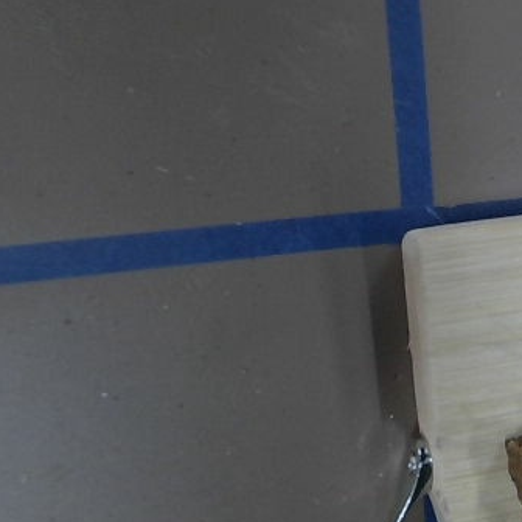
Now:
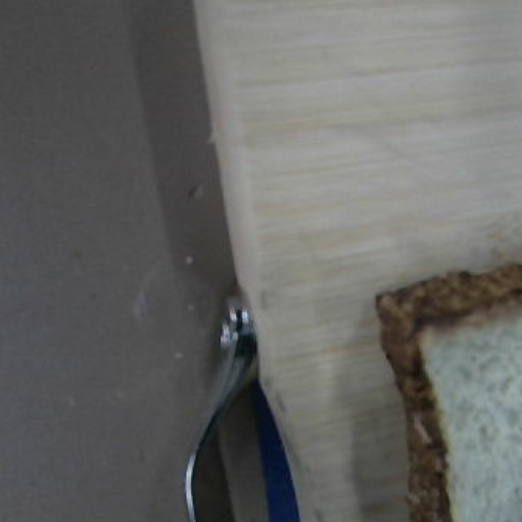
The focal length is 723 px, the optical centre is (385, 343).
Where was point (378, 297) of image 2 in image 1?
[506, 441]
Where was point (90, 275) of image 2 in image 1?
[336, 426]
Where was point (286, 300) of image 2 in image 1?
[451, 443]
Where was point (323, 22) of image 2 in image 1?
[478, 288]
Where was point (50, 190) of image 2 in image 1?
[319, 378]
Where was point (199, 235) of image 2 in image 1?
[398, 402]
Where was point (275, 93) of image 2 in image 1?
[450, 327]
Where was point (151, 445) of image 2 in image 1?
out of view
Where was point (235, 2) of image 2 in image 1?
[431, 282]
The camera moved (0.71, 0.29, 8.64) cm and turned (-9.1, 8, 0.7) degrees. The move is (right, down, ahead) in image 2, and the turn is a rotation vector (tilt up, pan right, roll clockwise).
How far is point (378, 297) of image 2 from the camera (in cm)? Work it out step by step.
Match in image 1: (506, 441)
Lens distortion: small
Without the rotation = (506, 441) rotated by (9.1, -8, -0.7) degrees = (404, 324)
Shift in y = 324 - 297 = 27 px
Pixels from centre = 324 - 343 = -19 px
Depth = (focal length * move down - pixels from centre * move ahead) / shift = (723 * 0.29 - (-19) * 8.64) / 27 = (209.67 - (-164.16)) / 27 = 373.83 / 27 = 13.8 cm
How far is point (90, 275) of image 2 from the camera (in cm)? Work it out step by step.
Match in image 1: (336, 426)
Lens distortion: small
Without the rotation = (336, 426) rotated by (9.1, -8, -0.7) degrees = (234, 312)
Shift in x = 234 - 90 = 144 px
Pixels from centre = 234 - 385 = -151 px
Depth = (focal length * move right - pixels from centre * move ahead) / shift = (723 * 0.71 - (-151) * 8.64) / 144 = (513.33 - (-1304.64)) / 144 = 1817.97 / 144 = 12.6 cm
